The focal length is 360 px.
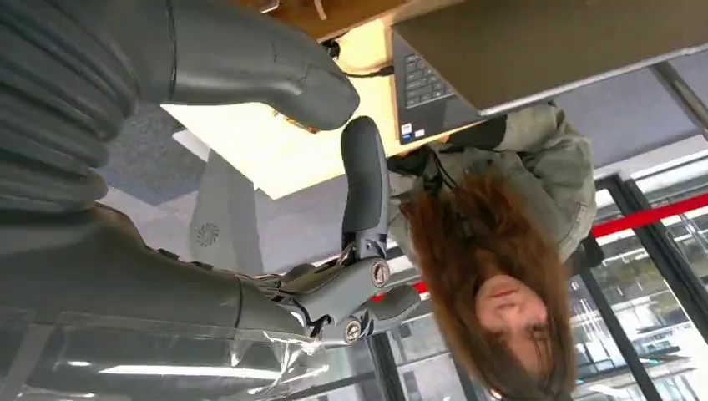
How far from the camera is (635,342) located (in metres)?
2.857

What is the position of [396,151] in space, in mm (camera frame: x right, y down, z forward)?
(79, -97, 680)

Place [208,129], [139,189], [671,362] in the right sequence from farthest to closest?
[671,362]
[139,189]
[208,129]

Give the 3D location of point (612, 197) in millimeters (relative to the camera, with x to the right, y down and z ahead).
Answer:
(2461, -55, 3426)

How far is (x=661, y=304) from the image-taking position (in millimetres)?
2887

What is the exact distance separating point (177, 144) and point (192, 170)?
21.5 cm

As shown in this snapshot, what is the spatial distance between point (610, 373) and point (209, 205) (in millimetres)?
3269

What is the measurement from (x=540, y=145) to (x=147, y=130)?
1.469m

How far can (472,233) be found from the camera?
0.808 metres

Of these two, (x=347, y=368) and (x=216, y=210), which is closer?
(x=216, y=210)

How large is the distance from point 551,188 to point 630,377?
3.039 m

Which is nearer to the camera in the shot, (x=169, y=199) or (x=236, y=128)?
(x=236, y=128)

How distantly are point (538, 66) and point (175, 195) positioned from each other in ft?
6.700

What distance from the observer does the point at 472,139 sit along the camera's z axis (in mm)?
831

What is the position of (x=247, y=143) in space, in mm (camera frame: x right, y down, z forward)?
(-162, -90, 544)

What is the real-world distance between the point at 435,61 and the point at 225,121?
310mm

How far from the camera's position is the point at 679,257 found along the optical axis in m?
2.876

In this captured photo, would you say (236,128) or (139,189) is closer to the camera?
(236,128)

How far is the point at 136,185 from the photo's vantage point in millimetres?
1797

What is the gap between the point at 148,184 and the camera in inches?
71.36

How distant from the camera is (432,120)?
1.974 ft

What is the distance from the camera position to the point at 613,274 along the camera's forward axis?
3052 mm

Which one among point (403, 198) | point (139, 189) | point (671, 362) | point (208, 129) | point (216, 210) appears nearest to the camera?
point (208, 129)
